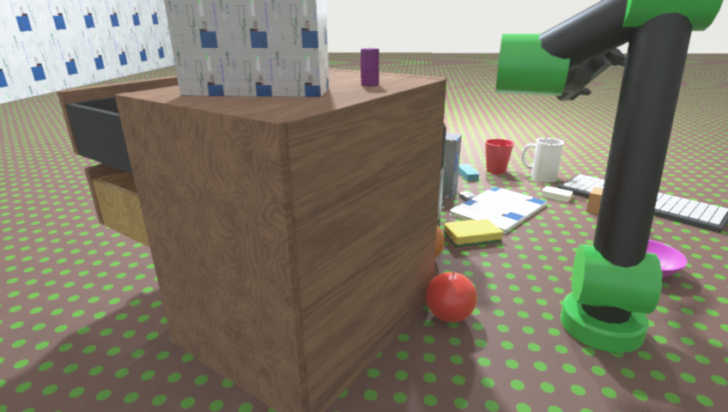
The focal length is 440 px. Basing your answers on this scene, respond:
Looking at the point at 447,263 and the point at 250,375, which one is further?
the point at 447,263

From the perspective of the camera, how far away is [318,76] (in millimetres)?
476

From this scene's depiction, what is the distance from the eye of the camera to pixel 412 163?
1.902 feet

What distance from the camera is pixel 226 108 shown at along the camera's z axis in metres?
0.432

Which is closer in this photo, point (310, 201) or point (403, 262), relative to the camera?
point (310, 201)

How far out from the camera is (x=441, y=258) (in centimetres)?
86.8

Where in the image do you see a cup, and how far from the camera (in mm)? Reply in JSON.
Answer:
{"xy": [498, 154], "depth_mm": 1279}

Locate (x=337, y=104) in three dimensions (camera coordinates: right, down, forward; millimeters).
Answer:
(-27, -103, 448)

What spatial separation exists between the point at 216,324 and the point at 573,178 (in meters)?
1.039

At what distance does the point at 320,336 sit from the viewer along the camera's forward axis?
0.493 m

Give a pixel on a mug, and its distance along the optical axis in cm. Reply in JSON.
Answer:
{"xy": [545, 159], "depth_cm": 122.5}

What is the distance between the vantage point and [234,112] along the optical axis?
16.17 inches

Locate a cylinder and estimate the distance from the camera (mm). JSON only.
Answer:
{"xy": [369, 67], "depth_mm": 540}

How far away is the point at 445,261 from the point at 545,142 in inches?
24.40

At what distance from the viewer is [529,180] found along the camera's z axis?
1.260m

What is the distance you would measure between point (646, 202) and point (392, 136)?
0.350 metres

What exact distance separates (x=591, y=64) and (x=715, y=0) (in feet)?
0.699

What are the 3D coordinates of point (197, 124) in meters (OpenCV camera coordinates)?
(-0.165, -0.080, 0.436)

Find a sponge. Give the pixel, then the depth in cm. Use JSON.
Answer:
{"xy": [472, 233], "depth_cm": 91.3}

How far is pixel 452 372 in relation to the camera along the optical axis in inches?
23.41

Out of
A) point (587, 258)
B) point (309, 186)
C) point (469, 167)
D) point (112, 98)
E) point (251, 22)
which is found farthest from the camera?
point (469, 167)
